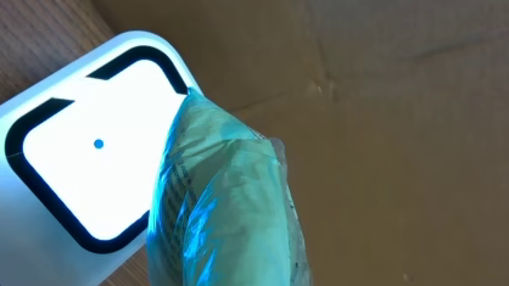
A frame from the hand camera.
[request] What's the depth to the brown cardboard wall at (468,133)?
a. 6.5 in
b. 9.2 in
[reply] b
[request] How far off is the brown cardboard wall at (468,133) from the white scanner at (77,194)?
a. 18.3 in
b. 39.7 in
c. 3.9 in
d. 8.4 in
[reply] d
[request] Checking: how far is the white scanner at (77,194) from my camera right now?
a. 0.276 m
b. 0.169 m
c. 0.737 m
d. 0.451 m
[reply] b
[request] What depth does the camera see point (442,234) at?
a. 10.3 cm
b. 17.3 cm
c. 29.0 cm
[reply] c
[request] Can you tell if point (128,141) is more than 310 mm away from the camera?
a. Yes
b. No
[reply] b
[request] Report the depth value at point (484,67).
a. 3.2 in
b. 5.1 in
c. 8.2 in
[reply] c
